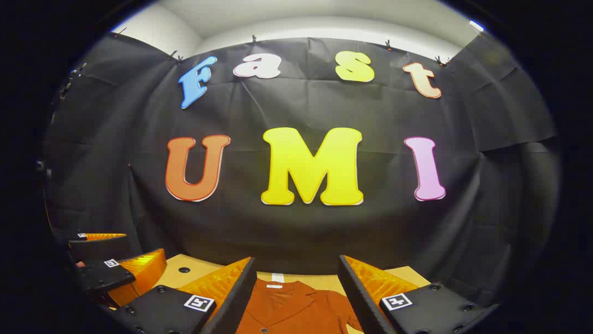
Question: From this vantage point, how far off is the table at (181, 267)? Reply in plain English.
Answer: The table at (181, 267) is at a depth of 51.6 cm.

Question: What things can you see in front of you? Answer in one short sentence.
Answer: I can see colourful letters on a black curtain, a rust-coloured garment on a table, and gripper fingers with black-and-white markers.

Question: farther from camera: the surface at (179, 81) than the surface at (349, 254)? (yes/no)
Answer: Yes

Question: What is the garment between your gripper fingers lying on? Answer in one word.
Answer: Table

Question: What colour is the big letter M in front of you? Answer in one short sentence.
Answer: The letter M is yellow.

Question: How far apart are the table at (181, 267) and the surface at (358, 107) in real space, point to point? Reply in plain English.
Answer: The distance from the table at (181, 267) to the surface at (358, 107) is 108.6 cm.

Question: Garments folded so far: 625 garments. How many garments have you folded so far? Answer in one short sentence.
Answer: I have folded 625 garments so far.

